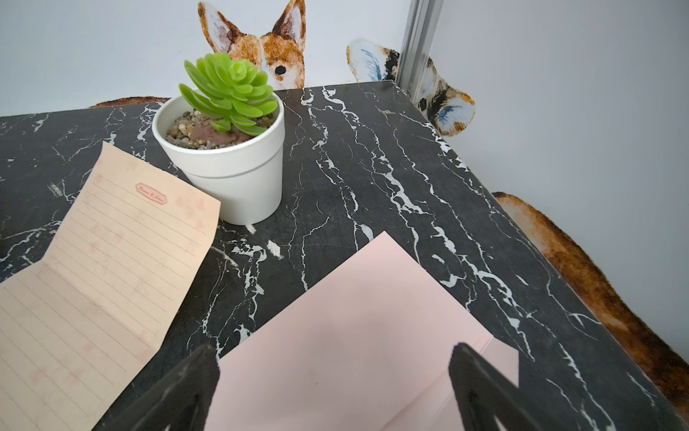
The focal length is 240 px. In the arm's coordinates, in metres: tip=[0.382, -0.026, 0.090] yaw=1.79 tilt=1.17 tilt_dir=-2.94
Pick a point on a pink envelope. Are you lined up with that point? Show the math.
Pink envelope: at (353, 317)
Where the gripper would land if lowered vertically: (331, 387)
Error right in the picture ≈ 0.015 m
Error up in the picture ≈ 0.041 m
Picture right, in the arm's axes = (cos(yaw), sin(yaw)) = (cos(1.79), sin(1.79)) = (-0.217, 0.976)
Picture up, in the arm's axes = (-sin(yaw), cos(yaw)) = (-0.976, -0.217)
Move = error right · picture right + error up · picture up = 0.015 · (-0.217, 0.976) + 0.041 · (-0.976, -0.217) = (-0.043, 0.006) m
New position = tip + move = (0.382, -0.026) + (-0.043, 0.006) = (0.339, -0.020) m
Distance to move = √((-0.043)² + 0.006²) = 0.043 m
Lined up (within 0.02 m)? 0.043 ≥ 0.02, so no
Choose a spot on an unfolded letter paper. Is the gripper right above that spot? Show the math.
Unfolded letter paper: at (93, 279)
Where the gripper would land if lowered vertically: (331, 387)
Error right in the picture ≈ -0.181 m
Error up in the picture ≈ 0.061 m
Picture right, in the arm's axes = (cos(yaw), sin(yaw)) = (cos(1.79), sin(1.79)) = (-0.217, 0.976)
Picture up, in the arm's axes = (-sin(yaw), cos(yaw)) = (-0.976, -0.217)
Move = error right · picture right + error up · picture up = -0.181 · (-0.217, 0.976) + 0.061 · (-0.976, -0.217) = (-0.020, -0.190) m
New position = tip + move = (0.382, -0.026) + (-0.020, -0.190) = (0.362, -0.216) m
Distance to move = √((-0.020)² + (-0.190)²) = 0.191 m
Lined up (within 0.02 m)? 0.191 ≥ 0.02, so no
